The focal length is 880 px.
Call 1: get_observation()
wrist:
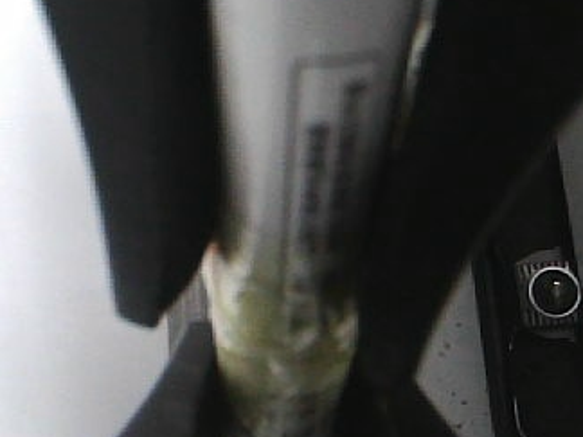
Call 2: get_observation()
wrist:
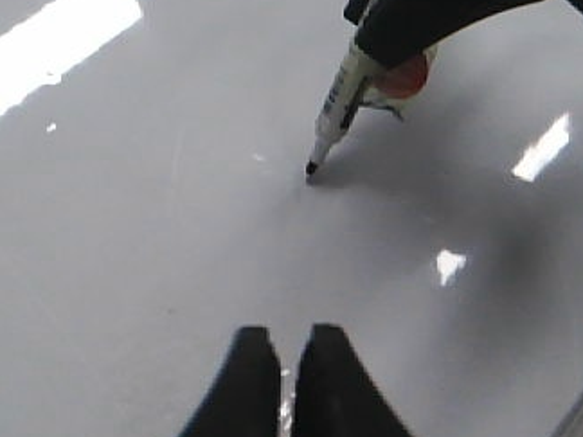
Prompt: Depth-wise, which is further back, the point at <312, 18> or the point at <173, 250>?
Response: the point at <312, 18>

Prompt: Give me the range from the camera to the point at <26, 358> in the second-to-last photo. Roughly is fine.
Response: approximately 23 cm

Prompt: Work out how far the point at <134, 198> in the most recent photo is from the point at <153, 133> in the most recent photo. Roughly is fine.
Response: approximately 3 cm

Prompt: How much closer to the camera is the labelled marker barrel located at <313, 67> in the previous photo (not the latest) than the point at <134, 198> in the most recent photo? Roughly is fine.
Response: 31 cm

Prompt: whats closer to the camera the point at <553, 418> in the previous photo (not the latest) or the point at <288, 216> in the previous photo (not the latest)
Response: the point at <288, 216> in the previous photo (not the latest)

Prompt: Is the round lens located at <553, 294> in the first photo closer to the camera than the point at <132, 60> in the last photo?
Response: no

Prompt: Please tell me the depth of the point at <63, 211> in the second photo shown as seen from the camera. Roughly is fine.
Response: approximately 36 cm

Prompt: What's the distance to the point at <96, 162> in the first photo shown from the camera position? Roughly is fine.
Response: approximately 7 cm

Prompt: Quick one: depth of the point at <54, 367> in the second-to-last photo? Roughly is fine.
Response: approximately 23 cm

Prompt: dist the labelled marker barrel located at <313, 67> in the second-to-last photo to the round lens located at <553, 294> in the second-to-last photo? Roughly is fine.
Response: approximately 93 cm

